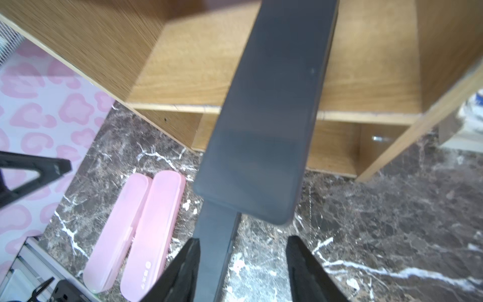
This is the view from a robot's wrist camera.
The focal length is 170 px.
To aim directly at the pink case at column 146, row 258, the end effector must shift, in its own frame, down.
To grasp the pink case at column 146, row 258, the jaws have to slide left.
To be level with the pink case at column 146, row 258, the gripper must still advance 5.1 in.
